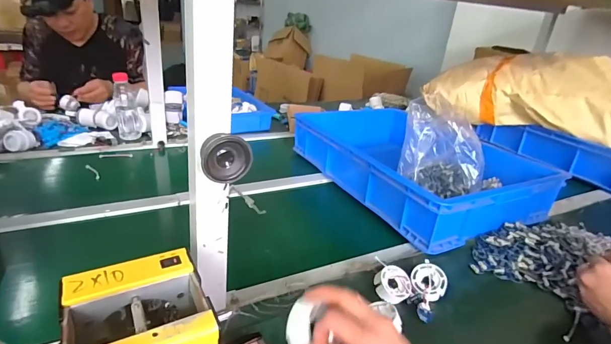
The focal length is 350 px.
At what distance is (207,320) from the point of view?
1.053 ft

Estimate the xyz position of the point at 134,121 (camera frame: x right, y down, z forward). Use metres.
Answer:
(-0.521, -0.155, 1.054)

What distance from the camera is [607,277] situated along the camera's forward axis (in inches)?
20.31

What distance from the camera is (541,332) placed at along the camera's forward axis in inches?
21.55

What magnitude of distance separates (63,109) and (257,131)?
677 millimetres

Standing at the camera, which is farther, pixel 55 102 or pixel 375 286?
pixel 55 102

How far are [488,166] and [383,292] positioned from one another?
0.556m

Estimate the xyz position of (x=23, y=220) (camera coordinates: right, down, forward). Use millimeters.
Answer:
(-525, 90, 639)

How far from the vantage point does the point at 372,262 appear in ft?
2.038

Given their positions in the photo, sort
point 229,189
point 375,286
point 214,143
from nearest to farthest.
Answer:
point 214,143 < point 229,189 < point 375,286

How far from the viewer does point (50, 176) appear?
0.941 meters

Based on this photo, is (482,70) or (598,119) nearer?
(598,119)

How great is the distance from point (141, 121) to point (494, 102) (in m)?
1.141

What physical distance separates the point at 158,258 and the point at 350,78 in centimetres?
232.0

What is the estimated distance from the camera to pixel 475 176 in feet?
2.406

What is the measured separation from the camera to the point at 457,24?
225.2cm

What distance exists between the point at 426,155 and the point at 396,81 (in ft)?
5.509

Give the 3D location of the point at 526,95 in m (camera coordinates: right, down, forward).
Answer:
(0.718, -0.248, 1.157)

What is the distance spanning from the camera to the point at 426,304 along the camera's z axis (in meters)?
0.540

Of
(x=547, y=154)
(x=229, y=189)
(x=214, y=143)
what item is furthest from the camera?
(x=547, y=154)

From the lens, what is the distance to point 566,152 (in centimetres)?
109.7

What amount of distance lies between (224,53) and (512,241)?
671 millimetres

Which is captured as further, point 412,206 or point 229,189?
point 412,206
